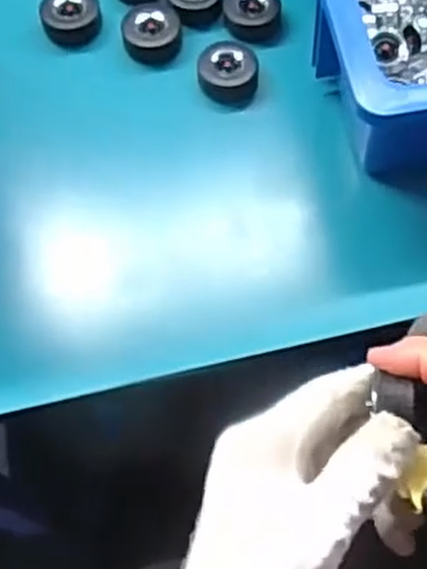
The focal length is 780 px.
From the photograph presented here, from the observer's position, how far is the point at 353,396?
0.34 meters

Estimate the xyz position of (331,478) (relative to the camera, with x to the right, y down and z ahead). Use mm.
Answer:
(47, 77, 310)

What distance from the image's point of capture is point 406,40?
1.385 feet

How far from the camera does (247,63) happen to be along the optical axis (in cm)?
48.2

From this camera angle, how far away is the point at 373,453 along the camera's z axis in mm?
306

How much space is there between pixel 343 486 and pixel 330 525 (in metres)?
0.02

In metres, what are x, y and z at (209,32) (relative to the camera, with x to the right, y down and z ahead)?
(-0.002, -0.164, 0.505)

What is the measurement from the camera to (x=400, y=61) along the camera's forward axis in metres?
0.42

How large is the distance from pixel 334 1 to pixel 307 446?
22.5cm

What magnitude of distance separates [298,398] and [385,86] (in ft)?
0.52

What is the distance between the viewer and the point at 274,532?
11.93 inches

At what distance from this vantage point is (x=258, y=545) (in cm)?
30.4

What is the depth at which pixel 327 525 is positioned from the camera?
0.981 ft

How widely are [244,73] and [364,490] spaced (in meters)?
0.28

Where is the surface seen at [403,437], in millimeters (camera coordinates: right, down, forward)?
(74, 60, 303)

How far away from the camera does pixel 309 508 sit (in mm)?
305

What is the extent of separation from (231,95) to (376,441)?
262 millimetres
